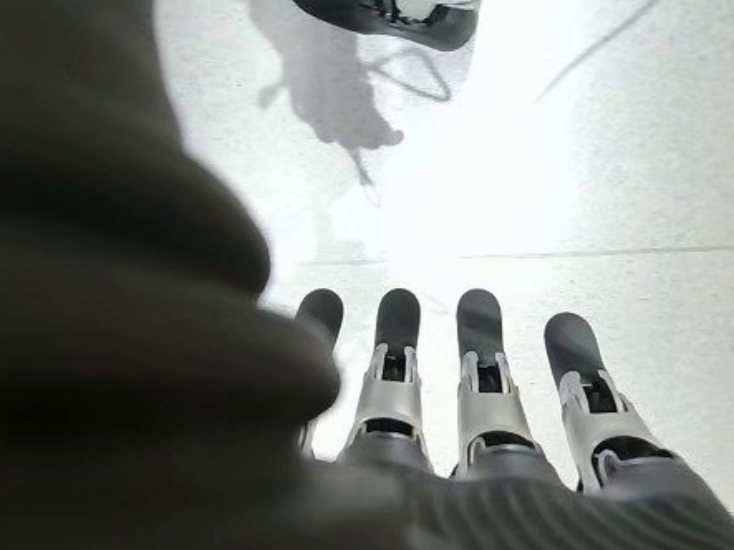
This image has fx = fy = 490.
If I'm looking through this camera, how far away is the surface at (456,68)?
0.479 metres
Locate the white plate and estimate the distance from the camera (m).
I can't find the white plate in this picture.
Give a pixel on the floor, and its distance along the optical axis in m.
(728,126), 0.459 metres
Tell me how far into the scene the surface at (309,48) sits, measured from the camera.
0.490 metres
